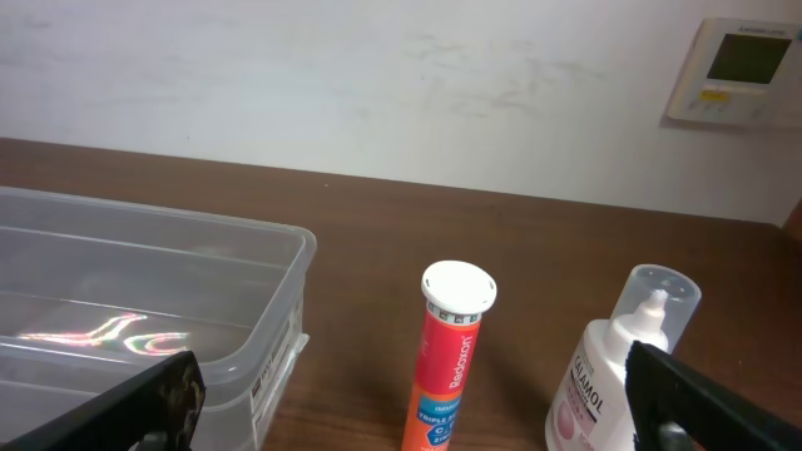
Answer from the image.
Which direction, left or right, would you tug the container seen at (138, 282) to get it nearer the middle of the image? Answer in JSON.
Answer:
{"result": "right"}
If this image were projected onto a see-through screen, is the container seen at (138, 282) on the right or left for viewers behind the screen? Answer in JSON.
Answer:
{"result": "right"}
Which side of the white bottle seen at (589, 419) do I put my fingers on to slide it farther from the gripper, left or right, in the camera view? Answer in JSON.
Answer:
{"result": "left"}
